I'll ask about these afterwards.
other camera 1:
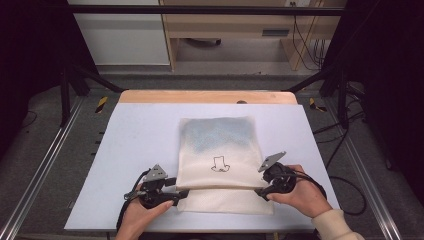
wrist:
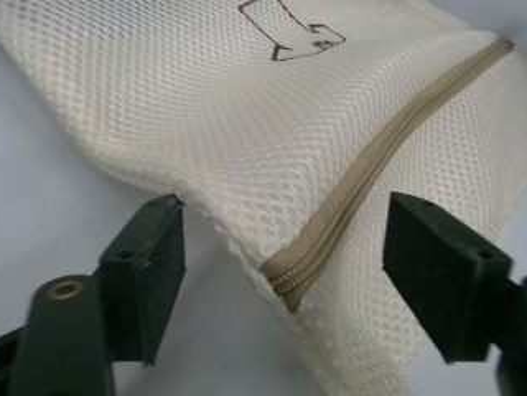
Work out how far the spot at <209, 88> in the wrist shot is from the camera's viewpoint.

Somewhere near 173 mm.

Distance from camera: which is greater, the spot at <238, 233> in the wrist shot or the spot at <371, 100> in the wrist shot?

That would be the spot at <371, 100> in the wrist shot.

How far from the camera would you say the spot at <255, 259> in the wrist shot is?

Estimated at 94 mm.

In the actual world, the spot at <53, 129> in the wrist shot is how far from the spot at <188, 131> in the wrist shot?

It's about 59 mm.

